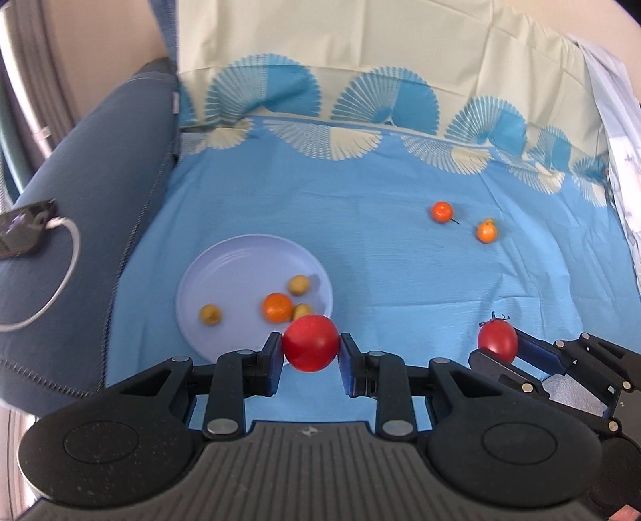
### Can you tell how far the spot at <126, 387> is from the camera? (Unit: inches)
Somewhere near 2.8 in.

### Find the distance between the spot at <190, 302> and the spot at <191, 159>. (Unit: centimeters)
About 32.1 cm, straight-line.

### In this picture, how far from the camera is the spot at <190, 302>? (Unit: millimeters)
It's about 350 mm away.

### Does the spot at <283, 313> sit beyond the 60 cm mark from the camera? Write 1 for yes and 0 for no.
0

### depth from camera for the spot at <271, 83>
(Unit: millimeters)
I'd estimate 525 mm.

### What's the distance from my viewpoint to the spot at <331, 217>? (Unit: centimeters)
Looks like 47.2 cm.

